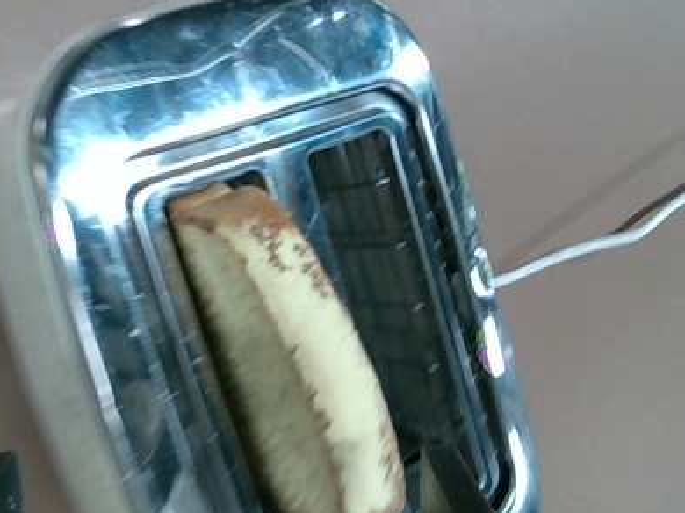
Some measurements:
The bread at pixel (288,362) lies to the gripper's right.
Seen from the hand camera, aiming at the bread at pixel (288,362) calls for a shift up.
